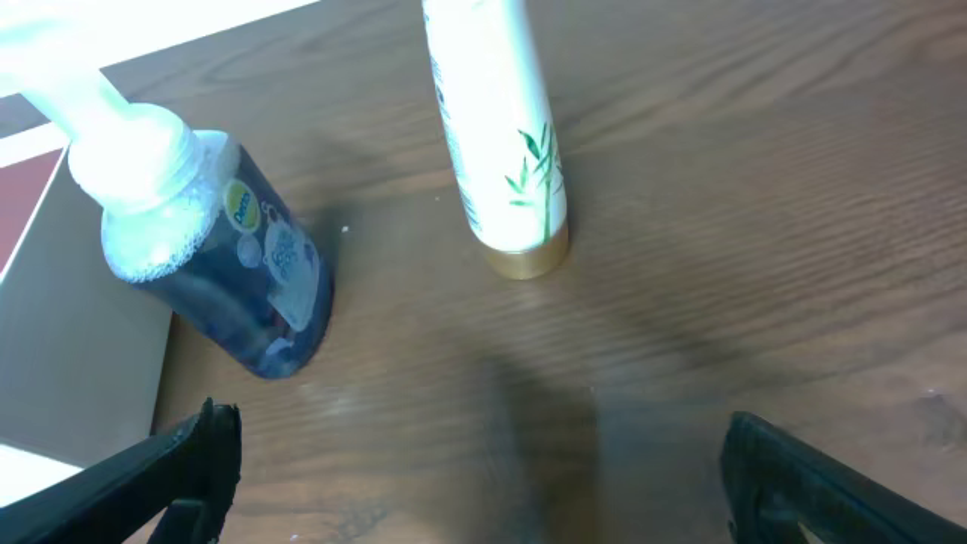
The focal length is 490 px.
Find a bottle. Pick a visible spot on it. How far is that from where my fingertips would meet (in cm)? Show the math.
Where the fingertips would meet: at (477, 449), depth ≈ 9.5 cm
Bottle: at (491, 97), depth ≈ 17.2 cm
Ahead = object depth − fingertip depth = 17.2 − 9.5 = 7.7 cm
Right of the fingertips ≈ 0.5 cm
Down from the fingertips ≈ -9.5 cm
Straight-line distance = √(ahead² + right² + down²) = √(7.7² + 0.5² + (-9.5)²) = 12.2 cm
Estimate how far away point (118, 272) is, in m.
0.184
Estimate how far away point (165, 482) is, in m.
0.074
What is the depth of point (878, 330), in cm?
19.9
